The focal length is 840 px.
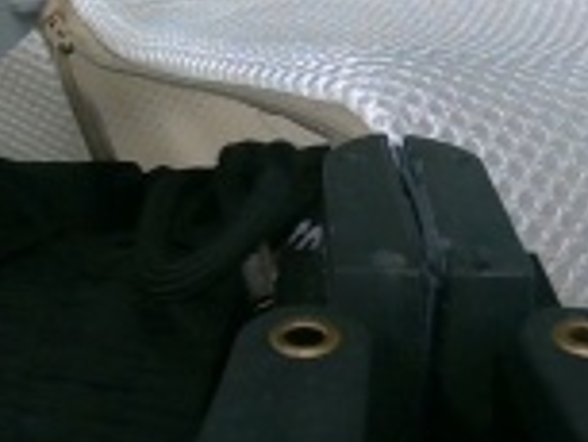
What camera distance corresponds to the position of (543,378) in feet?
0.224

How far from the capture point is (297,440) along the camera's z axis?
62 millimetres

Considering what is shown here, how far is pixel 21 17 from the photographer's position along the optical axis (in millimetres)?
122

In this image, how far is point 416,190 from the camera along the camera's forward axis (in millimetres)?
98

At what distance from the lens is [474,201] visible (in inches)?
3.67

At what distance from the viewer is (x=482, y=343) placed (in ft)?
0.267

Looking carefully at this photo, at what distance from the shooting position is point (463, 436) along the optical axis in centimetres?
8.4
